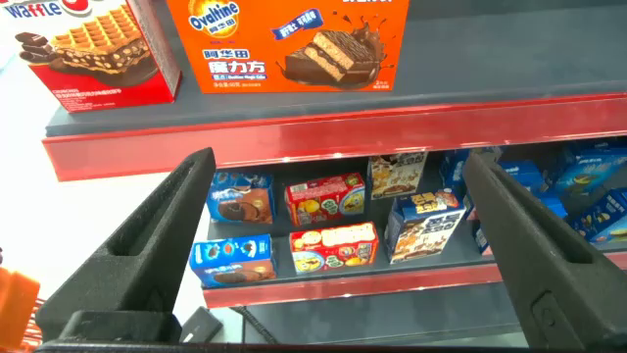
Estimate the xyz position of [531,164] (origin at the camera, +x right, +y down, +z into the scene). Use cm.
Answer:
(40.0, -2.8, 58.6)

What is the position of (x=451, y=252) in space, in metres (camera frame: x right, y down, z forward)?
(0.257, 0.136, 0.598)

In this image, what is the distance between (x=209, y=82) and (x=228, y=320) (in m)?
0.960

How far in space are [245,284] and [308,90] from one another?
0.408m

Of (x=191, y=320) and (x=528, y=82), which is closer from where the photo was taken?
(x=528, y=82)

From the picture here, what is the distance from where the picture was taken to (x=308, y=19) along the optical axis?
23.1 centimetres

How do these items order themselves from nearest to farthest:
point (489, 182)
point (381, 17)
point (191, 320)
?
point (489, 182), point (381, 17), point (191, 320)

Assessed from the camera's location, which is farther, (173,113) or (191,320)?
(191,320)

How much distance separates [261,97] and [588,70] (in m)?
0.306

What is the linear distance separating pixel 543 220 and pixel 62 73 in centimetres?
32.1

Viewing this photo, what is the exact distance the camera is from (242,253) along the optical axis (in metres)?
0.535

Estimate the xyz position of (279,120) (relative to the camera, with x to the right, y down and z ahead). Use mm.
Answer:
(-28, -50, 271)

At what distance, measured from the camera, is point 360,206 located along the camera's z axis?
0.622 metres

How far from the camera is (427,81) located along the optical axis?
29.2 cm

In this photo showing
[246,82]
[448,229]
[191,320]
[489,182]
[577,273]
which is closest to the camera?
[577,273]

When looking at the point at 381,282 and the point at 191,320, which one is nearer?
the point at 381,282

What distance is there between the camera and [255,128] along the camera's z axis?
27.2 cm

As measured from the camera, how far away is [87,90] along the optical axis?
266mm

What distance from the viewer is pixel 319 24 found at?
23.4 cm

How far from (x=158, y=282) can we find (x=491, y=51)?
36.1 centimetres

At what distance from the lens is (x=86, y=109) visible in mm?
280

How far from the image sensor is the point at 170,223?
3.54 inches

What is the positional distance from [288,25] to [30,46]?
0.187 meters
